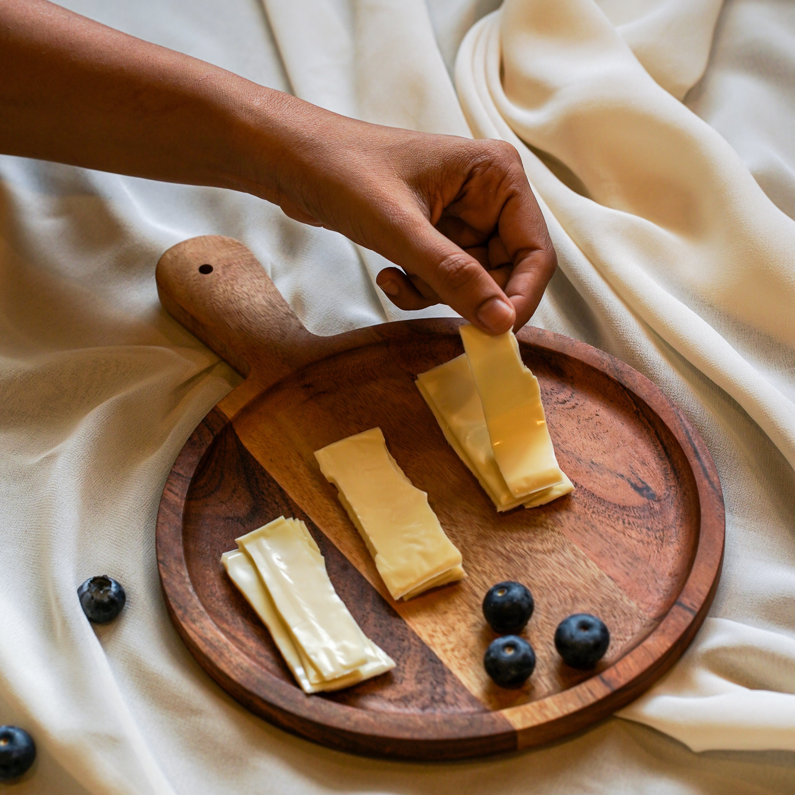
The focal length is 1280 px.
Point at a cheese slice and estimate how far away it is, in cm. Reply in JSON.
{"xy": [511, 411], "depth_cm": 46.7}
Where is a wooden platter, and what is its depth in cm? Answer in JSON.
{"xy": [443, 630], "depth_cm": 42.7}
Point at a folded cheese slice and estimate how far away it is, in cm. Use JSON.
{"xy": [283, 630], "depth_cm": 42.1}
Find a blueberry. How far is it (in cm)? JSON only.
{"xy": [582, 640], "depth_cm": 40.5}
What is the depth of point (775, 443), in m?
0.472
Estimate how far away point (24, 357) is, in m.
0.521
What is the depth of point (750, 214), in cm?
52.6
